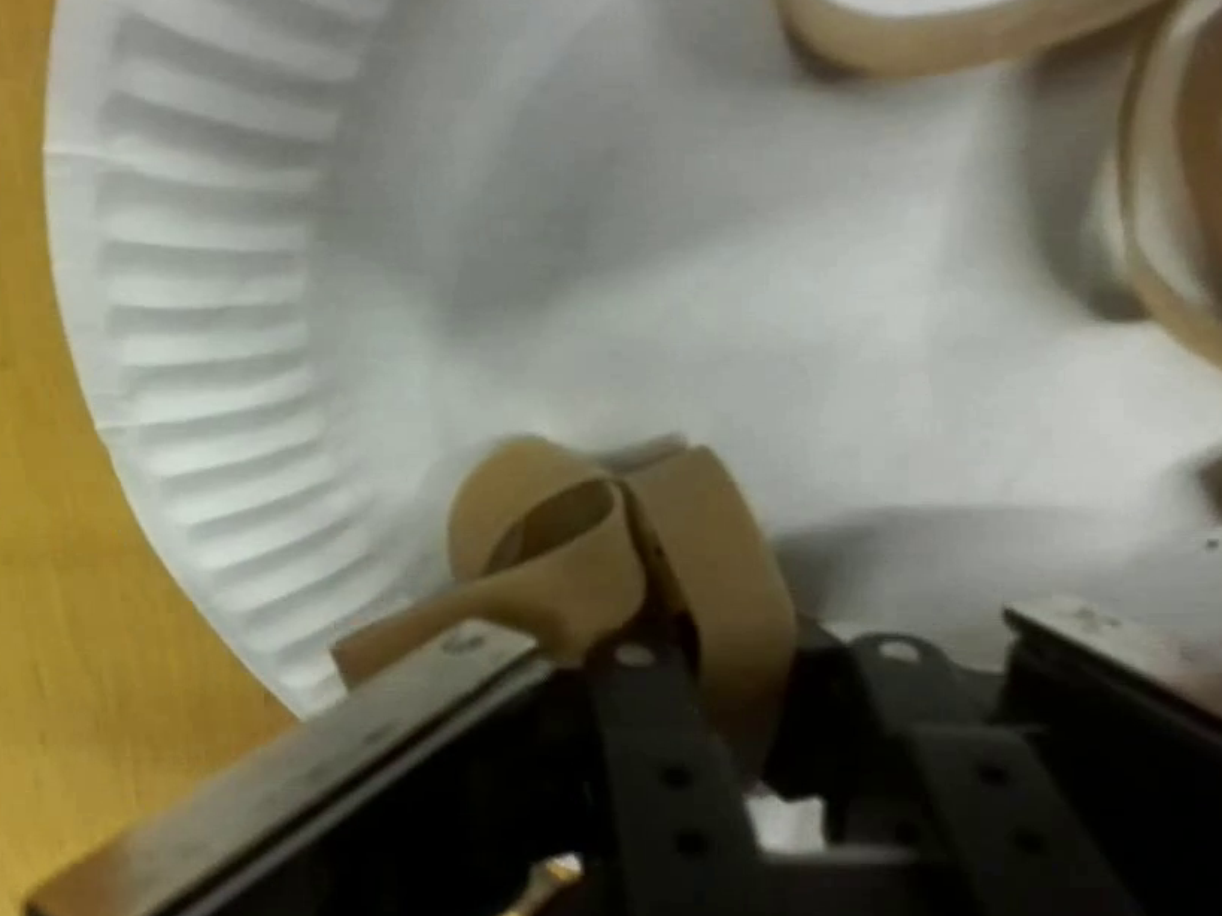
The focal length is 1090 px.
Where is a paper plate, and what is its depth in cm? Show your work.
Pixel: (475, 200)
Opposite edges: (69, 334), (1166, 334)
Span in pixels = 1166 - 69 = 1097 px
True span ≈ 14.6 cm
Distance = focal length × true span / span in pixels = 1090 × 14.6 / 1097 = 14.5 cm
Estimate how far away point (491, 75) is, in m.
0.13
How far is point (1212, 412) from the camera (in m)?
0.15
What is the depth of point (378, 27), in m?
0.13
